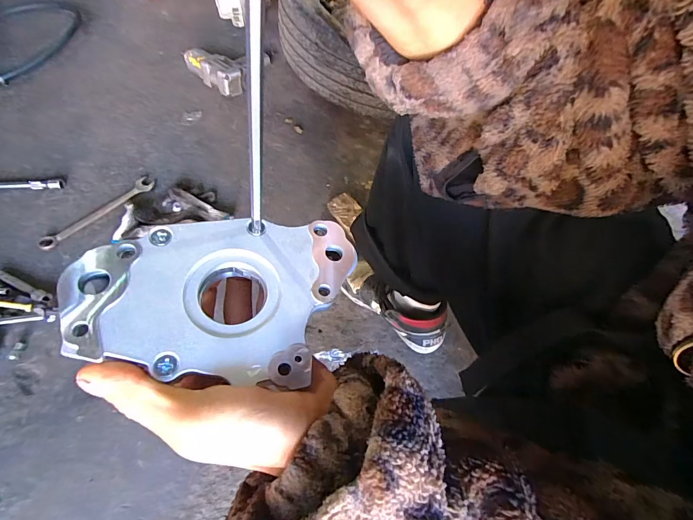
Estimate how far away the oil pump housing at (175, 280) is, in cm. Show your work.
Edge pixels: (57, 282), (340, 289)
Physical size across the view: about 16.1 cm
Size in the image = sqrt((340 - 57)^2 + (289 - 282)^2) = 283 px
Focal length: about 350 px
Distance = focal length * physical size / size in the image = 350 * 16.1 / 283 = 19.9 cm
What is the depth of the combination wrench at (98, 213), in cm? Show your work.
Edge pixels: (39, 247), (154, 179)
Physical size across the view: about 28.8 cm
Size in the image = sqrt((154 - 39)^2 + (247 - 179)^2) = 134 px
Distance = focal length * physical size / size in the image = 350 * 28.8 / 134 = 75.2 cm
